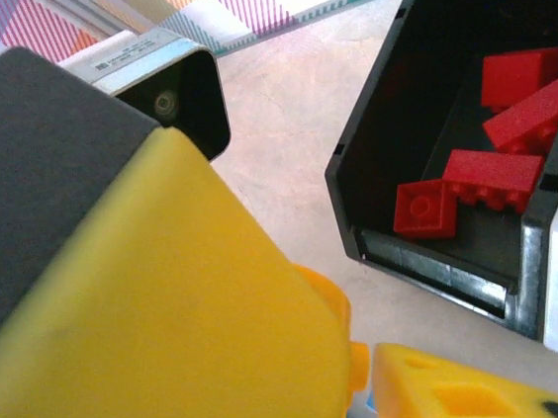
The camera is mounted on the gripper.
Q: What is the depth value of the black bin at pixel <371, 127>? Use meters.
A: Roughly 0.232 m.
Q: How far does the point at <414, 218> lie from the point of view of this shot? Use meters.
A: It's 0.242 m away.
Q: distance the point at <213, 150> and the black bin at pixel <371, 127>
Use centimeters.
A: ~11.9 cm
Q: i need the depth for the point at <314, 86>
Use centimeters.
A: The depth is 40.5 cm.
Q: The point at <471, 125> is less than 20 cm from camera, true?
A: no
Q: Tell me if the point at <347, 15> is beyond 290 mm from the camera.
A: yes
